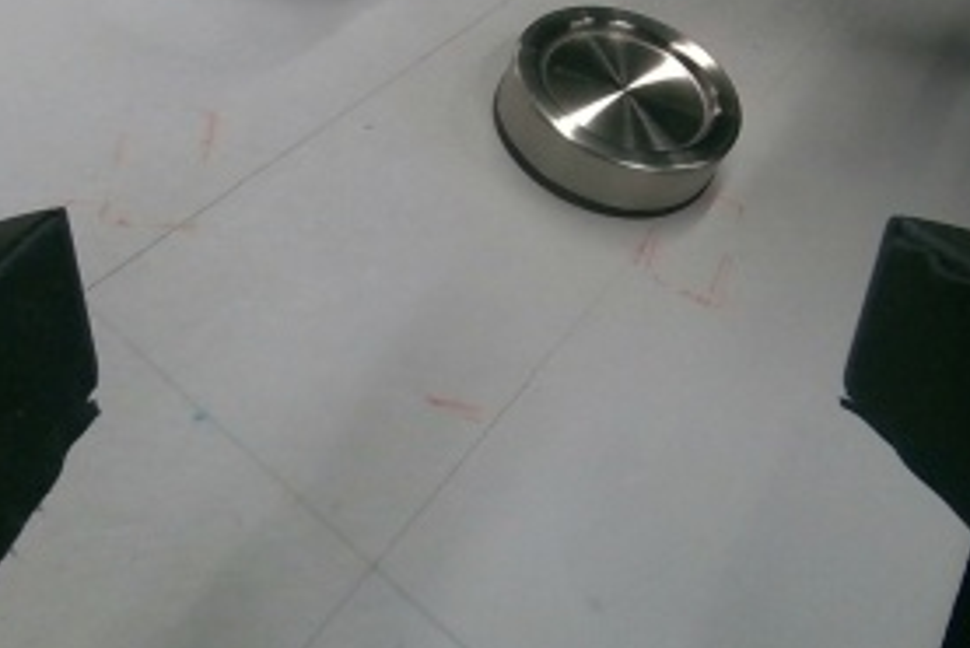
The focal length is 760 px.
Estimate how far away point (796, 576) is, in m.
0.17
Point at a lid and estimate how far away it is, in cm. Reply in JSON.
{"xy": [621, 106], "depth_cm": 21.9}
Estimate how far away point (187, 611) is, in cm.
14.2
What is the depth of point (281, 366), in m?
0.17
